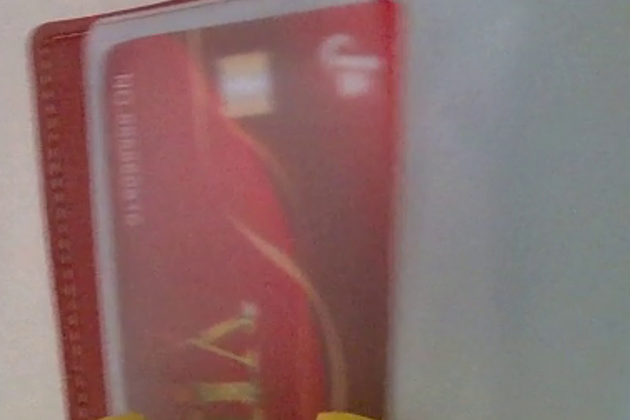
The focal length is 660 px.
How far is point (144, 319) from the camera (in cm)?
11.8
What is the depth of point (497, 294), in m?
0.112
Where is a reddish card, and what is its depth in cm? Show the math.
Location: (249, 132)
Edge pixels: (99, 260), (392, 264)
Span in pixels = sqrt((392 - 99)^2 + (264 - 260)^2) = 293 px
True span ≈ 5.3 cm
Depth = focal length * true span / span in pixels = 660 * 5.3 / 293 = 11.9 cm
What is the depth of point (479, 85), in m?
0.116
